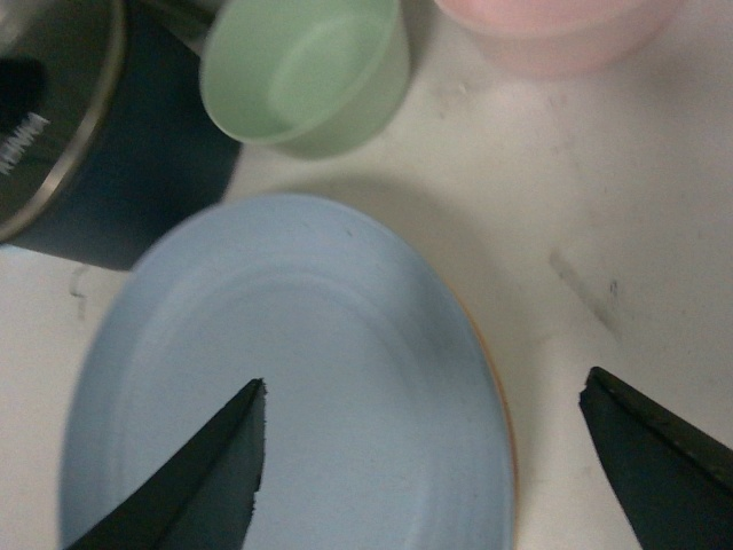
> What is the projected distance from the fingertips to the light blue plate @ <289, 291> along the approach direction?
roughly 12.6cm
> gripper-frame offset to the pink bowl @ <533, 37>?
right by 5.6cm; up by 6.4cm; forward by 12.2cm
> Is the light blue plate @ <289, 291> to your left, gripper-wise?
yes
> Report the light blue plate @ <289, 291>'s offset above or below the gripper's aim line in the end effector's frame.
down by 5.4cm
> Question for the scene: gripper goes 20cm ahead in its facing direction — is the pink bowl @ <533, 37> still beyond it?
no
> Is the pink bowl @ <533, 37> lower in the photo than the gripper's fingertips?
no
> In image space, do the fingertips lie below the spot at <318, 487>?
no
